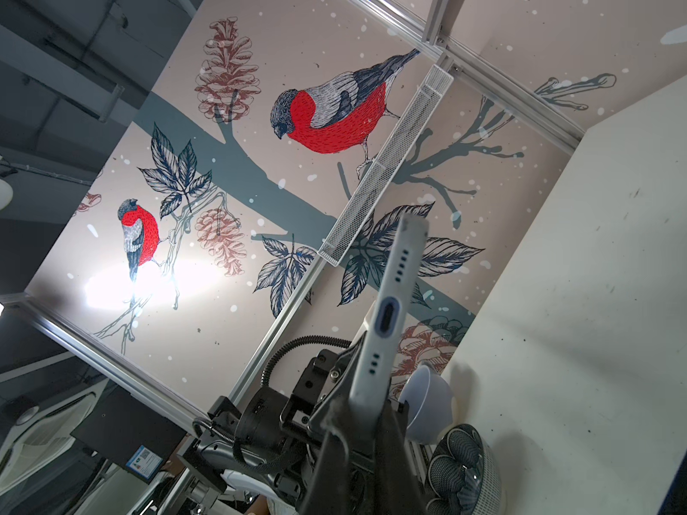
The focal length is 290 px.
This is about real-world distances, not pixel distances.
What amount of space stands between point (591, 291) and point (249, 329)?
0.682m

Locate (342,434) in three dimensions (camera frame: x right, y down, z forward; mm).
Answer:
(0, 44, 77)

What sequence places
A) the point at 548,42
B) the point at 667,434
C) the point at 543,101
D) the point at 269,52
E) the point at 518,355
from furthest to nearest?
1. the point at 269,52
2. the point at 543,101
3. the point at 548,42
4. the point at 518,355
5. the point at 667,434

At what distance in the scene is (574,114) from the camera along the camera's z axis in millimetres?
612

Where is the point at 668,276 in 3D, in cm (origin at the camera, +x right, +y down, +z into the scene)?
(34.2, 1.9, 28.2)

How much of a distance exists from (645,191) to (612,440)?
314 mm

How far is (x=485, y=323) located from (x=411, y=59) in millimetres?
608

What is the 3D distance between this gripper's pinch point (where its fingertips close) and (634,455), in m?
0.302

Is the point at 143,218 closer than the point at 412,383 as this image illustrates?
No

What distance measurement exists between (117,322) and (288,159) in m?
0.566

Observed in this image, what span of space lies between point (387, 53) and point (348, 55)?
3.80 inches

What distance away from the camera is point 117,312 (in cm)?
75.5

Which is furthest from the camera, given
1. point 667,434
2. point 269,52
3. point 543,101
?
point 269,52

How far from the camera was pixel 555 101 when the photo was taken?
2.023ft

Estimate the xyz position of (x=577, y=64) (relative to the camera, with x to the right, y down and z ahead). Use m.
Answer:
(0.451, -0.350, 0.523)

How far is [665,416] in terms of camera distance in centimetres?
22.7

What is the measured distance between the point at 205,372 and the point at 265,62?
73.2 cm

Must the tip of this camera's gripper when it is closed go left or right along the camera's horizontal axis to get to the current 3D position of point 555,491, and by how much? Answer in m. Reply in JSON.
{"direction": "right", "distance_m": 0.208}

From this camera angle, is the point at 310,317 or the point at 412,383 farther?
the point at 310,317

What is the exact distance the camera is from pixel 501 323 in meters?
0.521

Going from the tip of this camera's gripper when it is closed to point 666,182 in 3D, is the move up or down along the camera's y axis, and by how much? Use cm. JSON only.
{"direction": "up", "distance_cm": 14.0}

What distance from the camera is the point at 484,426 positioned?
418 mm

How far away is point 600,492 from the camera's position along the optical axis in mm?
244

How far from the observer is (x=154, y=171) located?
74.8cm

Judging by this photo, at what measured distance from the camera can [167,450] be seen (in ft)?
2.676

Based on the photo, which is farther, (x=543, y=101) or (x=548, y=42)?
(x=543, y=101)

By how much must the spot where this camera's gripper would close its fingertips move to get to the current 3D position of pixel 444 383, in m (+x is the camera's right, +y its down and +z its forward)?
(0.172, 0.157, 0.405)
